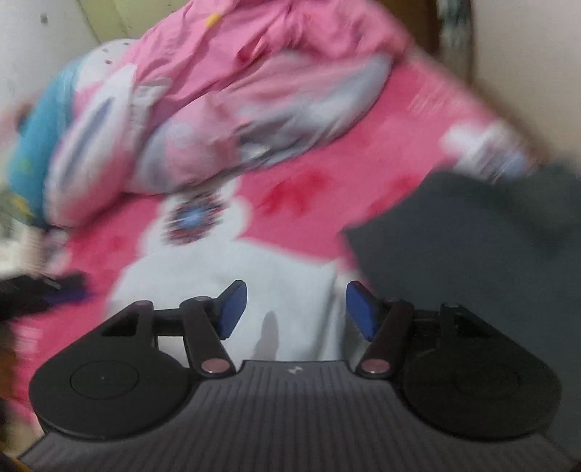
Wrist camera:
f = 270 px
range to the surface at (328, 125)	48 cm
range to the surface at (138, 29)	139 cm
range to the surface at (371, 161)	44 cm
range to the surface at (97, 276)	49 cm
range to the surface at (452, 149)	40 cm
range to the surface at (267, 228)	42 cm
